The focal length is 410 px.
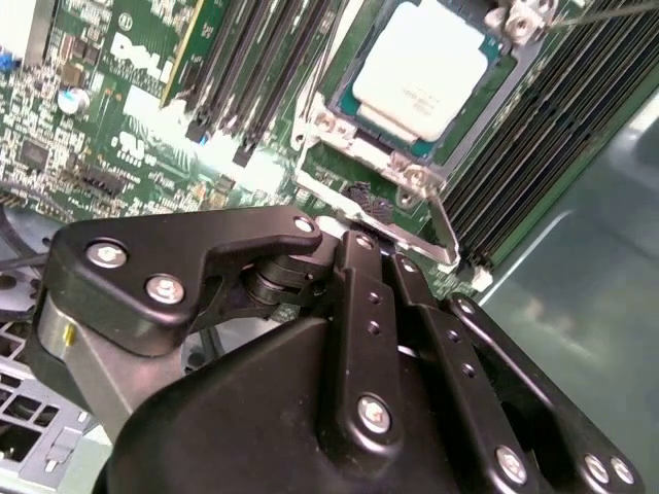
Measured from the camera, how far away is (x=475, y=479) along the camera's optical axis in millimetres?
63

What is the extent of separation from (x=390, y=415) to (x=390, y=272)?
0.211 ft

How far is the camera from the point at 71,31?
0.161 metres

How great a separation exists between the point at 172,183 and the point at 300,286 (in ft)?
0.351

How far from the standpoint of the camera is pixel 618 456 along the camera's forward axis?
0.277 feet

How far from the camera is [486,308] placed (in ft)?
0.682

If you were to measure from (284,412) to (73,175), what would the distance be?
17.6cm

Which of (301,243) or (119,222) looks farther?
(301,243)

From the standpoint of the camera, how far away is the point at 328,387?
68mm

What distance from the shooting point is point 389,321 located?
88mm

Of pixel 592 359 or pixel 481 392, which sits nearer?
pixel 481 392

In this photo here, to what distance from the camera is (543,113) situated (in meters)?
0.174

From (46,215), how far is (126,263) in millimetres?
164

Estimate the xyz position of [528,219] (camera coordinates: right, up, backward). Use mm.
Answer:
(97, 12, -197)

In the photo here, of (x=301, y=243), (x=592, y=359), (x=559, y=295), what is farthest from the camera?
(x=559, y=295)

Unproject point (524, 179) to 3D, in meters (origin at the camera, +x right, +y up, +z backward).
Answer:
(0.090, 0.030, -0.187)

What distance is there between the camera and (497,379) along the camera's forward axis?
103 millimetres
